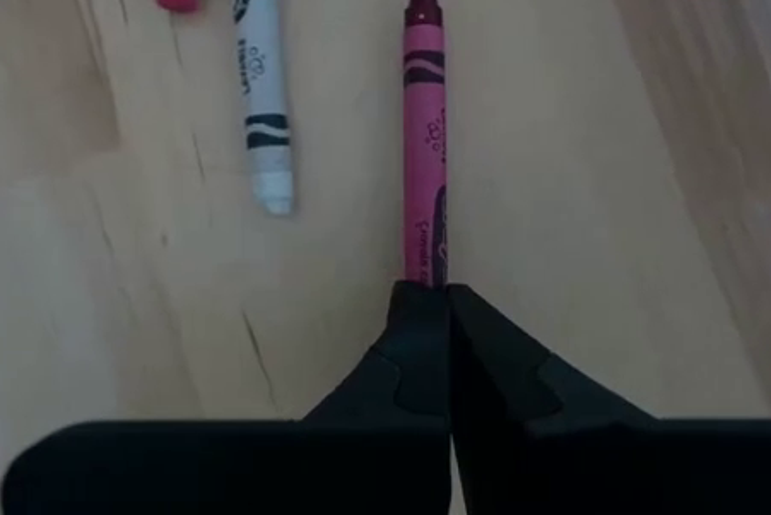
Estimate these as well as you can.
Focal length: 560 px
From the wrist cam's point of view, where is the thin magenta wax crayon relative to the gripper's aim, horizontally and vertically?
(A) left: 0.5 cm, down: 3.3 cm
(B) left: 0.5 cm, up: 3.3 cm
B
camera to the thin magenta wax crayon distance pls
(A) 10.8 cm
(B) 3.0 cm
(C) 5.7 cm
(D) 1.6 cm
A
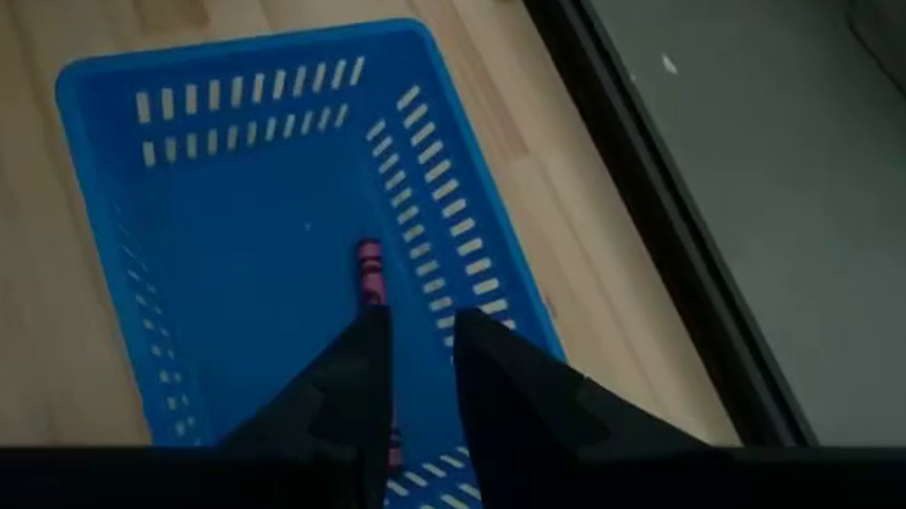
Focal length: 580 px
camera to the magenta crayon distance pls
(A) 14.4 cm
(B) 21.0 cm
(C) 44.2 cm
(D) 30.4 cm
B
